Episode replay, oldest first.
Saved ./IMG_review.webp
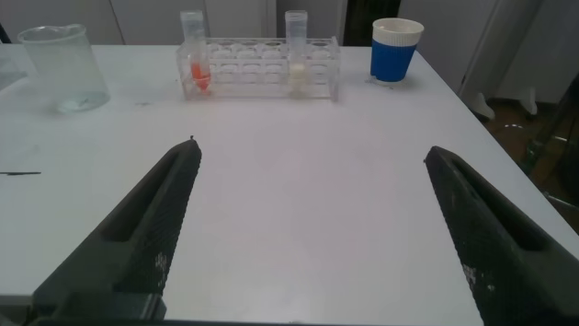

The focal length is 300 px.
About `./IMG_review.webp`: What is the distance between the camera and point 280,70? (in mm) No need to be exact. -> 448
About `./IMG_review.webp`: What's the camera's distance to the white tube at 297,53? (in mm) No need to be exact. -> 434
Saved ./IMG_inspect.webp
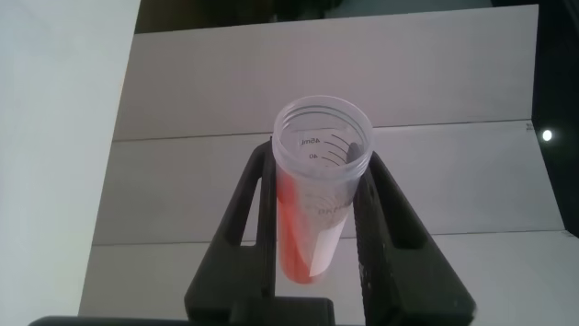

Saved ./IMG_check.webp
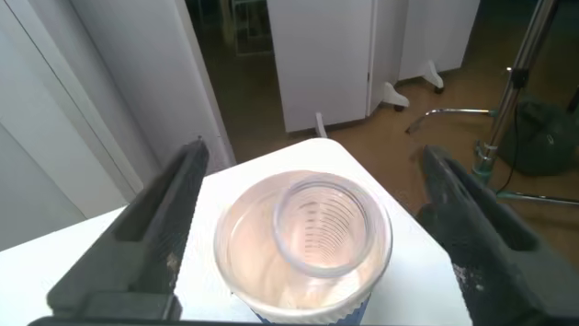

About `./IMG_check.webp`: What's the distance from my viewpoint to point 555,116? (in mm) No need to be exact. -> 1054
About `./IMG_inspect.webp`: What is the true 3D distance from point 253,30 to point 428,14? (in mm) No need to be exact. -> 648
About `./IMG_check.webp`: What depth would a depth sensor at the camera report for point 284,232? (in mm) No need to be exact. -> 125
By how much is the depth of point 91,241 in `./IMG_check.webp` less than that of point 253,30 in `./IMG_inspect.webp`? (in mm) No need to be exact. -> 864
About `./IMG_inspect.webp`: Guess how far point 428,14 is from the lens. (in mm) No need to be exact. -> 1094
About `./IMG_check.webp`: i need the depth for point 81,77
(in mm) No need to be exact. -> 616
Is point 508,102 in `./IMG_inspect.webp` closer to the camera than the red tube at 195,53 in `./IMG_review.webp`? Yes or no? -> no
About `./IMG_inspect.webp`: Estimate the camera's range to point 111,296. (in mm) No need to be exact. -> 794
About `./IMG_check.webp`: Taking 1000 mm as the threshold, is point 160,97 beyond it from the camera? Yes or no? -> no
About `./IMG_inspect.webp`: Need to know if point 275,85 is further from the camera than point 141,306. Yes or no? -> yes
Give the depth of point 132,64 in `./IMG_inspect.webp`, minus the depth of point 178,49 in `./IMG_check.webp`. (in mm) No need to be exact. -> 402
